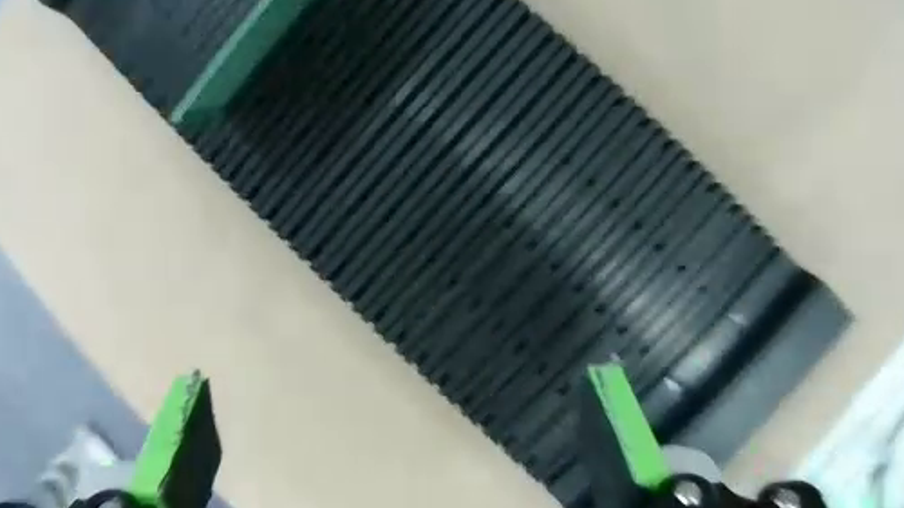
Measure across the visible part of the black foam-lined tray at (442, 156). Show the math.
Physical size ≈ 17.6 cm
Edges: (319, 273), (549, 25)
Size in pixels = √((549 - 319)² + (273 - 25)²) = 338 px
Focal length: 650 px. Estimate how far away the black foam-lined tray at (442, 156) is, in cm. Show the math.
Depth = focal length · physical size / size in pixels = 650 · 17.6 / 338 = 33.8 cm
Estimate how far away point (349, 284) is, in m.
0.34
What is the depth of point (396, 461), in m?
0.35
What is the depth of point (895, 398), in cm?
43.0
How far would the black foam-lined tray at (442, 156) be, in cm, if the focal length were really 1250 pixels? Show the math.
Depth = focal length · physical size / size in pixels = 1250 · 17.6 / 338 = 65.1 cm
